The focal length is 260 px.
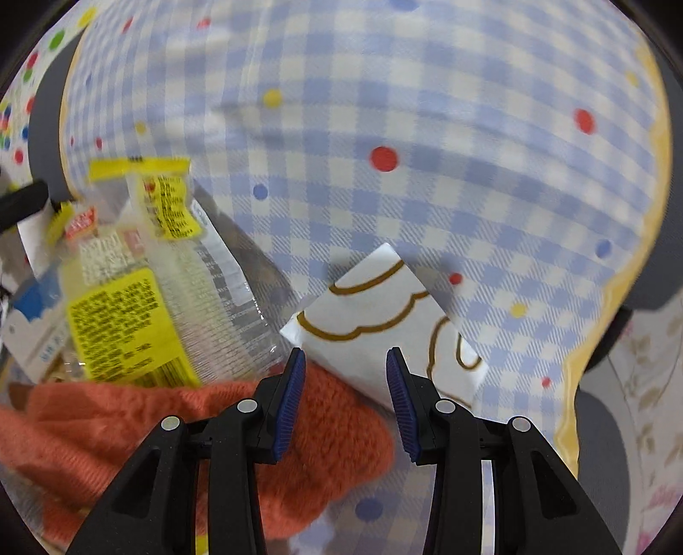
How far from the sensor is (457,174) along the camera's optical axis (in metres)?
0.12

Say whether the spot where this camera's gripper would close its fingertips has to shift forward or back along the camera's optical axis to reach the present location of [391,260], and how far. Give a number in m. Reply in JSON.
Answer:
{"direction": "forward", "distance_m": 0.034}

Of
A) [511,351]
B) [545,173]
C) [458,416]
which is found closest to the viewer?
[458,416]

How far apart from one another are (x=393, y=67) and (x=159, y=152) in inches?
6.60

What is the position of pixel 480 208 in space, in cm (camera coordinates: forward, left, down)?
(13.1, -7.8, -4.7)

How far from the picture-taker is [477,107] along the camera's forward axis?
0.318 feet

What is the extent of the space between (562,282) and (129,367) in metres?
0.25

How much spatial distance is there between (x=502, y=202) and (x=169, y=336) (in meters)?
0.18

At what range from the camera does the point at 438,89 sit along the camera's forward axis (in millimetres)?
97

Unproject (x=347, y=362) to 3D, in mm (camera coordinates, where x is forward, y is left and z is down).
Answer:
(133, -2, 37)

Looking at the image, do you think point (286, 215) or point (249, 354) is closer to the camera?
point (249, 354)

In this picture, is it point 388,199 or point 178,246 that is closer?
point 178,246

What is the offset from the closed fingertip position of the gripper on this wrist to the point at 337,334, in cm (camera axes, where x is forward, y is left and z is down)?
(0.7, 0.5, -1.4)

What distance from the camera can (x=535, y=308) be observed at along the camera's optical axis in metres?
0.15

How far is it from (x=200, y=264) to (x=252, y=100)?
10.3 cm

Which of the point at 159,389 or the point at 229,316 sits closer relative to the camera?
the point at 159,389

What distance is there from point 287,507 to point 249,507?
6.5 centimetres

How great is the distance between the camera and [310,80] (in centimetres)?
10.8

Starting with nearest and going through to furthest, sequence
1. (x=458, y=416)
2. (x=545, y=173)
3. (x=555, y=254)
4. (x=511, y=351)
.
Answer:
(x=458, y=416), (x=545, y=173), (x=555, y=254), (x=511, y=351)

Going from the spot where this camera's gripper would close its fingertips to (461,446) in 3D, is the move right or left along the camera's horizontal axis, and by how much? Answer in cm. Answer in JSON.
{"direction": "right", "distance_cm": 3.1}

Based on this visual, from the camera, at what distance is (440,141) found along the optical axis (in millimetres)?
114

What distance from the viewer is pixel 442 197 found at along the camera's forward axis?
135mm

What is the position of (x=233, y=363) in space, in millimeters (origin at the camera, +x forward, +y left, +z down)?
(110, 51, 33)

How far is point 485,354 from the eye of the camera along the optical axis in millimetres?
179

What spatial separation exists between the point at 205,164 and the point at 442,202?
15.9 cm

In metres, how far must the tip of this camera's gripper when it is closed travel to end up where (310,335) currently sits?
0.02

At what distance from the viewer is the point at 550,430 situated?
137 mm
